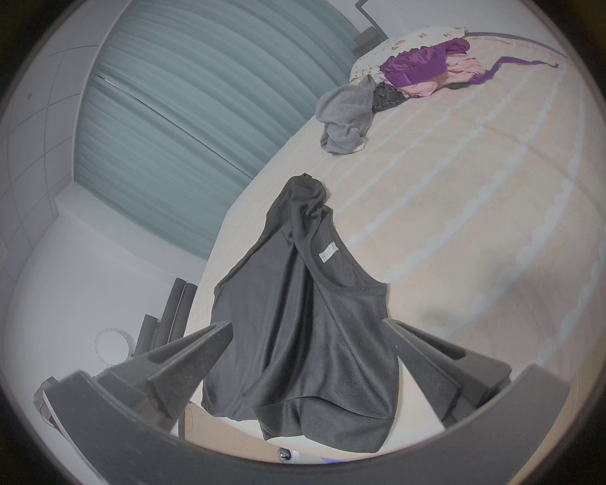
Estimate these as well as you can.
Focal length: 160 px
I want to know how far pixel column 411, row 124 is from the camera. The depth is 23.9 cm.
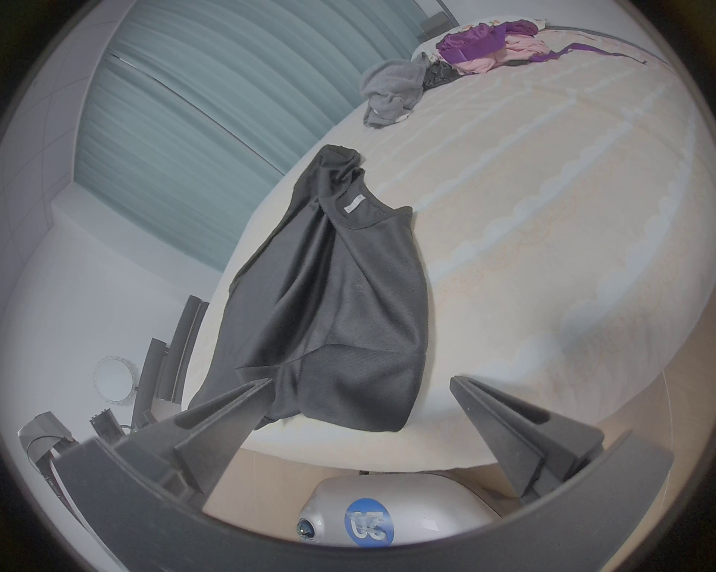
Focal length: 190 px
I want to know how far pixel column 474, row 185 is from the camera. The depth is 13.8 cm.
